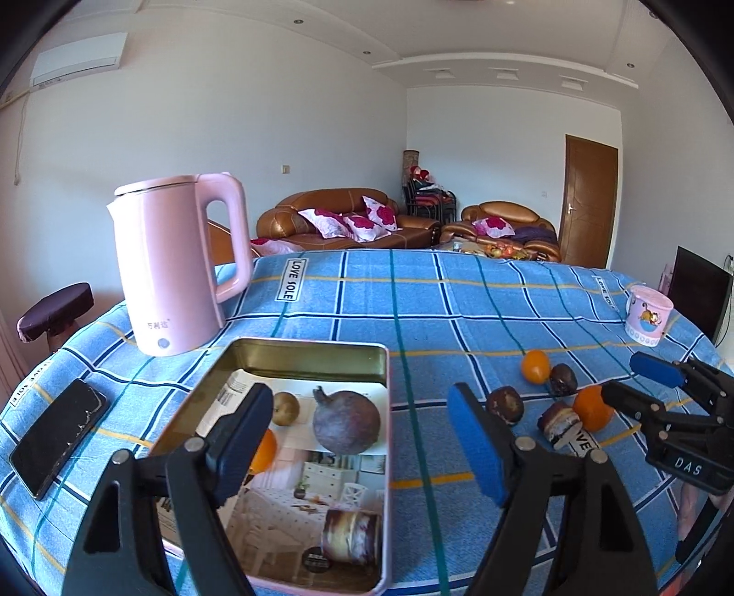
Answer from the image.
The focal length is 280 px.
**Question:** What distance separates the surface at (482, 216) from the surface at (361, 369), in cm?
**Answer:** 384.4 cm

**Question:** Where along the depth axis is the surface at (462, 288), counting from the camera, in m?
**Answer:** 0.418 m

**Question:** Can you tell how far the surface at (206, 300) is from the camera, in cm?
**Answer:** 32.3 cm

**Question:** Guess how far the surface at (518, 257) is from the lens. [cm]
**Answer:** 196.6 cm

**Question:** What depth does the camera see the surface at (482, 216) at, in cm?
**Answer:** 342.4 cm

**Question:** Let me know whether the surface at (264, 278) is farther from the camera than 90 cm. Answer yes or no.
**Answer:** No

